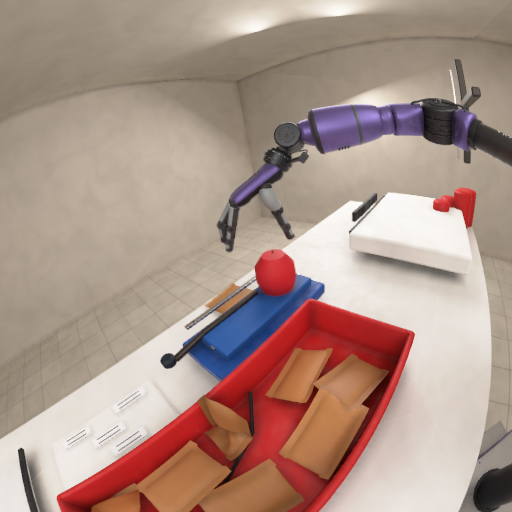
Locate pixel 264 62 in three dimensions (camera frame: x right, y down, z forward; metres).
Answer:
(0.119, -2.717, 2.467)

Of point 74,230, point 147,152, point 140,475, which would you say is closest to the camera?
point 140,475

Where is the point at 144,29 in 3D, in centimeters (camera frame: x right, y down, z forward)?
(-88.8, -180.5, 105.6)

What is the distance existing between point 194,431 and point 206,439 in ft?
0.15

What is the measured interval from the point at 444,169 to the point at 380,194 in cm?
93.0

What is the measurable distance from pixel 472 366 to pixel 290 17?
2.64m

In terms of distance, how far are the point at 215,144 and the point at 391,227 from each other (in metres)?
3.04

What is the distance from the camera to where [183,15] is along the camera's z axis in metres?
1.03

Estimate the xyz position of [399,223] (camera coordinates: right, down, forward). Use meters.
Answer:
(0.746, -0.169, 1.041)

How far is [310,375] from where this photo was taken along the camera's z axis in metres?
0.52

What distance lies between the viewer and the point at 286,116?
9.827ft

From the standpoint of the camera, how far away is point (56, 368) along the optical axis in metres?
1.50

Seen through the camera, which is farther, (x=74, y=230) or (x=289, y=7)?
(x=74, y=230)

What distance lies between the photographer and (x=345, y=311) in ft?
1.98

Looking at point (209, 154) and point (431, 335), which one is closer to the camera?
point (431, 335)

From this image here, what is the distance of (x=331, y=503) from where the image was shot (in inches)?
10.08

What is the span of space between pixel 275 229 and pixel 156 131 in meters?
2.30

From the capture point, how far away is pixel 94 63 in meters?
1.24

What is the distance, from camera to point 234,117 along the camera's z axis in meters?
3.38

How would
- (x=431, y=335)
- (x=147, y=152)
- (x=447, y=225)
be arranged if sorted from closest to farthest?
1. (x=431, y=335)
2. (x=447, y=225)
3. (x=147, y=152)

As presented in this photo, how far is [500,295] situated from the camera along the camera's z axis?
51.74 inches

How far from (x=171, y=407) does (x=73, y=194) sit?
258.4 cm

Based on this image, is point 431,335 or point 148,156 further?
point 148,156
